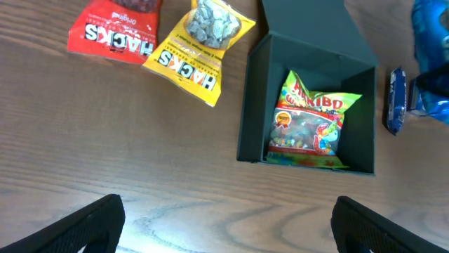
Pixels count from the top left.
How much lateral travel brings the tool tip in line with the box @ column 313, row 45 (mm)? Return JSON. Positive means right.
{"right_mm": 130}
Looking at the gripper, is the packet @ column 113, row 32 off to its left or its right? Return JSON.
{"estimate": "left"}
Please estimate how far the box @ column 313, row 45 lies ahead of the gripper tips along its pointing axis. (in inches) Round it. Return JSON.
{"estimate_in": 11}
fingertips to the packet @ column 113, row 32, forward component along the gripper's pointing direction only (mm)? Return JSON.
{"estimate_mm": 262}
